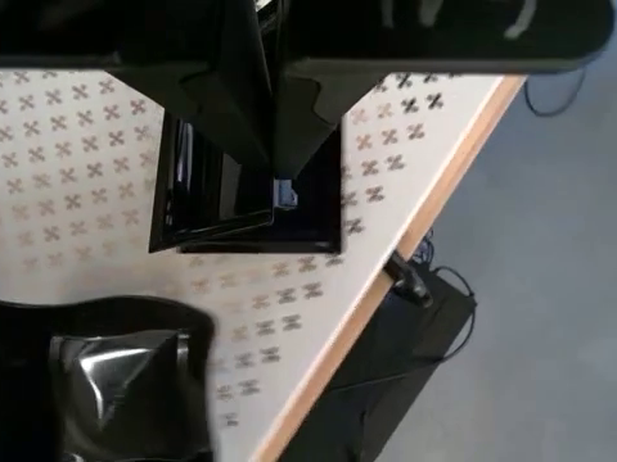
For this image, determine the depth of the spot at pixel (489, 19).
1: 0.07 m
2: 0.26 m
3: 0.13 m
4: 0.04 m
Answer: 4
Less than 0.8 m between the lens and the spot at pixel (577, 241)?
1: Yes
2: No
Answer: 2
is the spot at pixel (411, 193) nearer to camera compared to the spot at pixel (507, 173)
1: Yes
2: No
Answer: 1
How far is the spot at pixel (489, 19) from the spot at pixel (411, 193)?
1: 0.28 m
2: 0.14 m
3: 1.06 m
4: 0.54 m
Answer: 2
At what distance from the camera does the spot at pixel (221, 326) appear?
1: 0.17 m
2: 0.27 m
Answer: 1
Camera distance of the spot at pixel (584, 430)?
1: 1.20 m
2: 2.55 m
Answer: 1
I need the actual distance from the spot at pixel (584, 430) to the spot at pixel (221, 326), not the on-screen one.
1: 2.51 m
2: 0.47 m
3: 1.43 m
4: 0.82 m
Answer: 3
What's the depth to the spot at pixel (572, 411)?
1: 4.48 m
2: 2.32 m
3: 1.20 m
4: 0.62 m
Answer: 3
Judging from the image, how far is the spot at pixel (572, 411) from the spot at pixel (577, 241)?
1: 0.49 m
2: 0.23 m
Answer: 1
